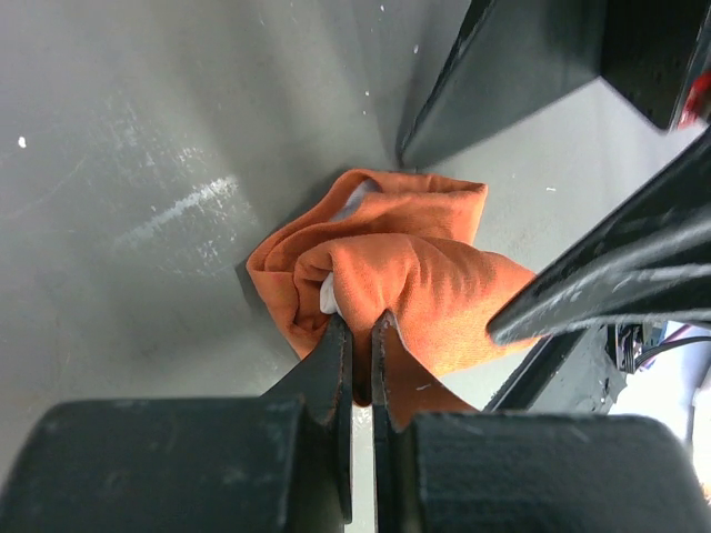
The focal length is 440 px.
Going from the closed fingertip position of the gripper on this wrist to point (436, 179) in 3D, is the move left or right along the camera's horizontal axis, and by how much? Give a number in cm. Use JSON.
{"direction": "right", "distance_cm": 2.9}

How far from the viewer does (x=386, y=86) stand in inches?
6.19

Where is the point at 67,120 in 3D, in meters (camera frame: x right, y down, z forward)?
(-0.067, -0.034, 0.098)

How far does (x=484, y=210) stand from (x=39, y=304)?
0.589ft

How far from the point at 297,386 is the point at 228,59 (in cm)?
9.1

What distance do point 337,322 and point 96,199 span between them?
2.81 inches

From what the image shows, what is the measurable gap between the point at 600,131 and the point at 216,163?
0.259m

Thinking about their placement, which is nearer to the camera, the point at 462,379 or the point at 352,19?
the point at 352,19

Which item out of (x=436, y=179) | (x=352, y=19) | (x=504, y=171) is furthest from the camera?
(x=504, y=171)

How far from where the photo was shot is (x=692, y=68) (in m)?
0.120

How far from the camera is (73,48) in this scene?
0.316ft

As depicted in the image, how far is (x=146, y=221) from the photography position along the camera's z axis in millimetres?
113

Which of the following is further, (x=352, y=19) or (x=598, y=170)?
(x=598, y=170)

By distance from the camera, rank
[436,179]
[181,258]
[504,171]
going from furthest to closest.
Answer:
[504,171], [436,179], [181,258]

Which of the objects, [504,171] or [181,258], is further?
[504,171]

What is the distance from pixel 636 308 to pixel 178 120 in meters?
0.135

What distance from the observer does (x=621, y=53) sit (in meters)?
0.144

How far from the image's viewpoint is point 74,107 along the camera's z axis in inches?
3.89

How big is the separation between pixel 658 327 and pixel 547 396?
0.600 ft

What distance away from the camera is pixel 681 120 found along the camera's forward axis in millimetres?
134

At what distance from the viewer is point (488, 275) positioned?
0.482 feet

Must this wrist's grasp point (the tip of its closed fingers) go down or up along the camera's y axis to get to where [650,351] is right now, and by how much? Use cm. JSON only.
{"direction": "down", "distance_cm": 5.8}

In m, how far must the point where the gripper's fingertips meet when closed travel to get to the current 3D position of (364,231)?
0.031

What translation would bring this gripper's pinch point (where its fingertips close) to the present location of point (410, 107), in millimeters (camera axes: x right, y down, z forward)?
(18, -81, 18)

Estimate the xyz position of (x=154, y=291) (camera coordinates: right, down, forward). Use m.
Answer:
(-0.057, 0.007, 0.118)

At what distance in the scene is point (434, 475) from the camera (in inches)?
1.21

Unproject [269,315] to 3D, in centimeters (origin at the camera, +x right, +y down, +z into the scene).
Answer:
(-3.0, 1.6, 14.4)
